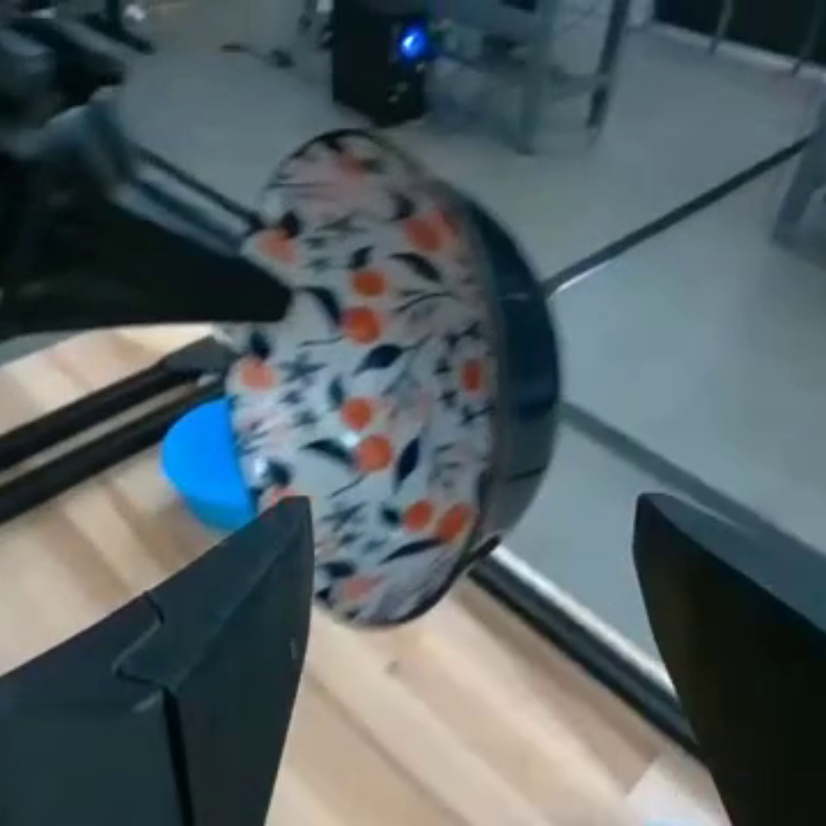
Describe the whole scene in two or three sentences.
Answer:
Dark gripper jaws reach in from the bottom of the view, while another black gripper on the left holds a tilted, bowl-like dish with a pattern of orange dots and dark leaves. A bright blue rounded object sits behind it on a light wooden surface. In the background are a grey floor, metal frame legs and a black box-shaped device with a glowing blue light.
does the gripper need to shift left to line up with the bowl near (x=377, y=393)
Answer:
yes
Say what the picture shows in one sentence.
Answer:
A black robotic gripper holds up a patterned dish above a wooden surface, seen from between the jaws of another gripper.
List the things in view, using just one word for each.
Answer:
dish, grippers, tabletop, floor, device, light, frame
